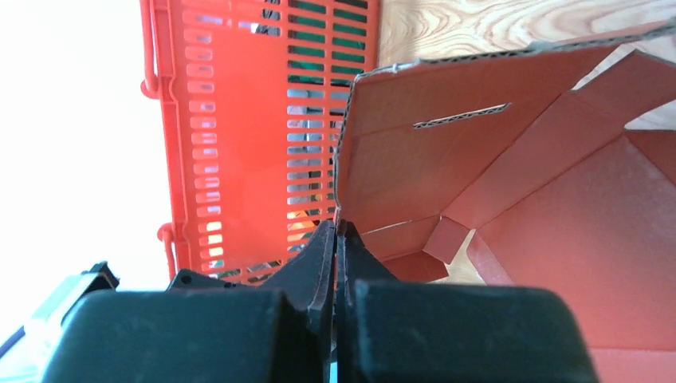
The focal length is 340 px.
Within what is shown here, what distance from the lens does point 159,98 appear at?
1.018ft

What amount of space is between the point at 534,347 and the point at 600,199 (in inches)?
6.57

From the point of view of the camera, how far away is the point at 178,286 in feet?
0.834

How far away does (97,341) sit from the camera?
0.031 meters

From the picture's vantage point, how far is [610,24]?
0.544ft

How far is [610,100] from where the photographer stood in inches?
5.12

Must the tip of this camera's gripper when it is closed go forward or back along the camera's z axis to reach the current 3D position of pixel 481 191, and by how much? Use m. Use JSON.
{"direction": "forward", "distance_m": 0.035}

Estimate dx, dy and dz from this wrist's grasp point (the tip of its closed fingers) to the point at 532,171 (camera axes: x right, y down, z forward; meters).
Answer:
(0.104, -0.027, 0.019)

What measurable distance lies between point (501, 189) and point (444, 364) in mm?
173

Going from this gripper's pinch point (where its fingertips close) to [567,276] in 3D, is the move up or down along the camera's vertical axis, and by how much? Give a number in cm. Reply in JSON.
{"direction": "down", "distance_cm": 2.8}

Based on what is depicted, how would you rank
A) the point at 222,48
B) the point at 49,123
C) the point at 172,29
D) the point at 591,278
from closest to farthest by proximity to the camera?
the point at 591,278
the point at 172,29
the point at 222,48
the point at 49,123

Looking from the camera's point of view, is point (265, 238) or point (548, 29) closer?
point (548, 29)

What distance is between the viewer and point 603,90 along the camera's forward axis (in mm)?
125

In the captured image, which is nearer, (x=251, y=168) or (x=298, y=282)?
(x=298, y=282)

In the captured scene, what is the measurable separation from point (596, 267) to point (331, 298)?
0.498 ft

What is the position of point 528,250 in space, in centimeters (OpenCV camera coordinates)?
(11.2, 3.5, 19.7)

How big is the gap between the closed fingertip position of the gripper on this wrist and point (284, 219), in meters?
0.263

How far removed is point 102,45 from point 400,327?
2.266 ft

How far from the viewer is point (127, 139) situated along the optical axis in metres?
0.610

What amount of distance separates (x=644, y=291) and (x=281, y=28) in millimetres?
344

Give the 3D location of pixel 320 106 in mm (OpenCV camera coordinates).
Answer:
(-16, -93, 385)

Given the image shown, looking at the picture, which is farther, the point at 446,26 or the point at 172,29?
the point at 172,29

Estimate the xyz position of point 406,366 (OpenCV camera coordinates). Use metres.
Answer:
(0.006, 0.016, 0.030)

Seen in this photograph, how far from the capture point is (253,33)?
33.6cm

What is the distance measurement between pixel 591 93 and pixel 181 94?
31.5 centimetres

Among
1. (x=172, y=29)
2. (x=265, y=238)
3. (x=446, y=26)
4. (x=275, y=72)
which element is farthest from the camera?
(x=265, y=238)

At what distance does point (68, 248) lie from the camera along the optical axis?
0.637 meters
